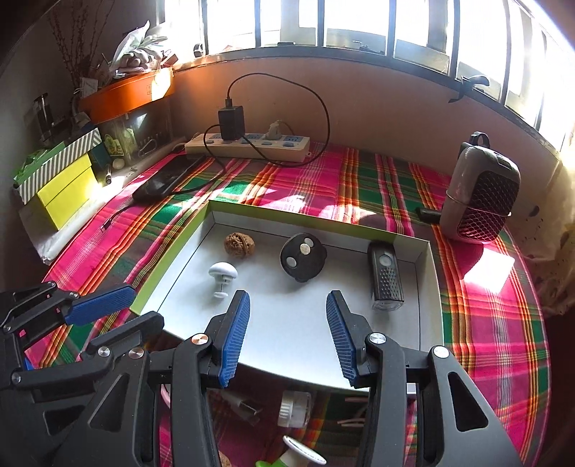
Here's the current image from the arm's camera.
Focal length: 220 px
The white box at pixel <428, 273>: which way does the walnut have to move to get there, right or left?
right
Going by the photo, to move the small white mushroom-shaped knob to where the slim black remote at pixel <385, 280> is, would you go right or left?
right
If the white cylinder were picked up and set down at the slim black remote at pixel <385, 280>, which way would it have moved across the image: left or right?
right
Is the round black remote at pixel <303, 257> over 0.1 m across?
no
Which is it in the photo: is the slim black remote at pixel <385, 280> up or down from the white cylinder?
up
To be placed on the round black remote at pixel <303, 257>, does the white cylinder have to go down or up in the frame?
up
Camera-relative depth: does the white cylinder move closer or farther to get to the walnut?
farther
